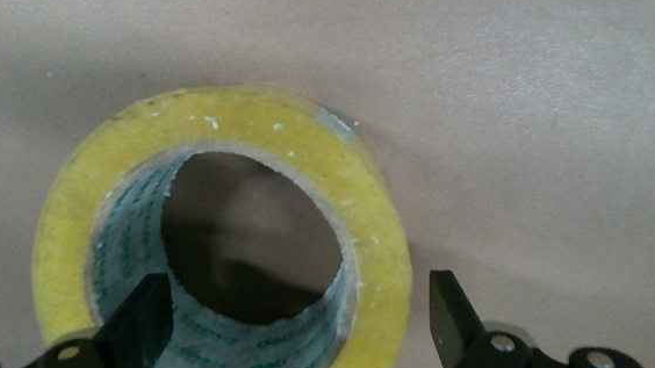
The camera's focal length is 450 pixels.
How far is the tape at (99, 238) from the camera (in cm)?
13.2
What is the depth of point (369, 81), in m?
0.165
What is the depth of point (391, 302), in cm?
12.8
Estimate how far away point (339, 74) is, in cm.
16.5
